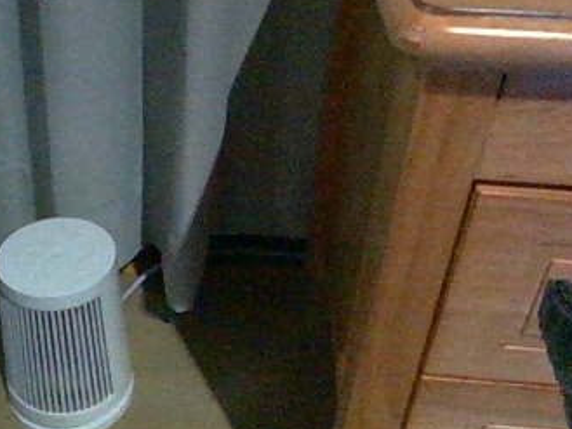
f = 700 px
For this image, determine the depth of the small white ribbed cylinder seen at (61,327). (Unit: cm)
65.8cm.

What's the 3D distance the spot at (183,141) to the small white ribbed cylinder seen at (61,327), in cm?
22.4cm.

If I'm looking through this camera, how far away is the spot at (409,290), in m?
0.443m.

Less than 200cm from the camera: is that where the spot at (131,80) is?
Yes.

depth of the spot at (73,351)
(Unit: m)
0.680m.

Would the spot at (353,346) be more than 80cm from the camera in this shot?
No.

